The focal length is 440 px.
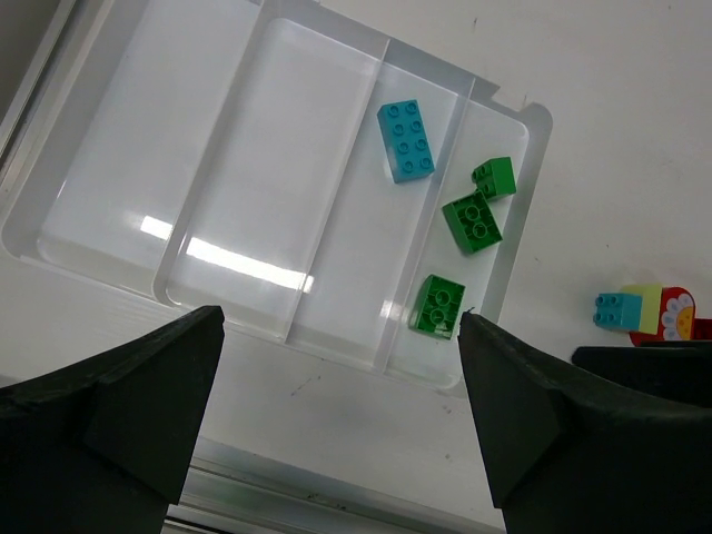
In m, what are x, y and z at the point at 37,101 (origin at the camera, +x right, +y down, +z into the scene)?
(-0.257, -0.137, 0.348)

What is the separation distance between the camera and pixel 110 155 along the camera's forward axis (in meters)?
0.340

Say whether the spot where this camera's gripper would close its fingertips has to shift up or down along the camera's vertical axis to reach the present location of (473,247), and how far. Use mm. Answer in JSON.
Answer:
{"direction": "up", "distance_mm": 37}

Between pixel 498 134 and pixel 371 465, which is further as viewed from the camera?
pixel 498 134

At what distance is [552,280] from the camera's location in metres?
0.407

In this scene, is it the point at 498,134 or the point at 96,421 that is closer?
the point at 96,421

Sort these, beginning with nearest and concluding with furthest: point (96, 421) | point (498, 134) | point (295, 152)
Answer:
1. point (96, 421)
2. point (295, 152)
3. point (498, 134)

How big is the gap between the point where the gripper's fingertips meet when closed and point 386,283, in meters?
0.227

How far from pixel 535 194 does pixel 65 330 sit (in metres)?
0.415

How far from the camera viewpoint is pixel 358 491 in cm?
36.3

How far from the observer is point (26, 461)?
6.2 centimetres

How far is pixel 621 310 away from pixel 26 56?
1.787 feet

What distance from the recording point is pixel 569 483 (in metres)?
0.074

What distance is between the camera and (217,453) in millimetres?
346

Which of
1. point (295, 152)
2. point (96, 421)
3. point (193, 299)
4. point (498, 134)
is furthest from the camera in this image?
point (498, 134)

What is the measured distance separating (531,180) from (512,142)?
0.130 ft

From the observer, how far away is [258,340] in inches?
13.95

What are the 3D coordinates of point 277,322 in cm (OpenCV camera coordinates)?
(-6.3, 4.1, 35.5)

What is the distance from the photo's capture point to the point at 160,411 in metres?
0.104

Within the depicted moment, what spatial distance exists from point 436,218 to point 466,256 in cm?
4.3

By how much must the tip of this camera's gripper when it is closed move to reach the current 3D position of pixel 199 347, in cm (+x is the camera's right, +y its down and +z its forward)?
(-4.0, 0.6, -2.0)

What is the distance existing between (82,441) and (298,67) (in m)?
0.361

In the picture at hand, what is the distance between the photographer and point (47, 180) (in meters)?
0.314

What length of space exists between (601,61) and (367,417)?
1.362 feet

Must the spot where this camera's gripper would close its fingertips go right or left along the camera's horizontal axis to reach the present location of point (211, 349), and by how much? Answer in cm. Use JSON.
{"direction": "left", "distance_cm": 4.1}

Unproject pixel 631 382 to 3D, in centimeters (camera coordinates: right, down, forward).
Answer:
(15.1, 6.1, 23.7)

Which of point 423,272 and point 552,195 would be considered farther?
point 552,195
